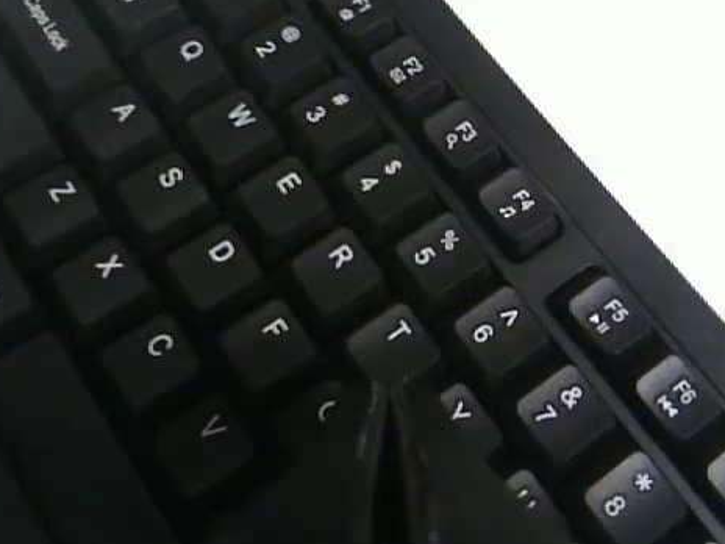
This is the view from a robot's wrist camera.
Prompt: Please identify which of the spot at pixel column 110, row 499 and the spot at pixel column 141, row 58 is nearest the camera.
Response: the spot at pixel column 110, row 499

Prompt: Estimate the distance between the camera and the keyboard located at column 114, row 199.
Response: 6.1 inches

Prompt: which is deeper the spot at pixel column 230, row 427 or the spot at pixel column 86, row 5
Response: the spot at pixel column 86, row 5

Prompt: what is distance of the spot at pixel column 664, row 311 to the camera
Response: 5.9 inches

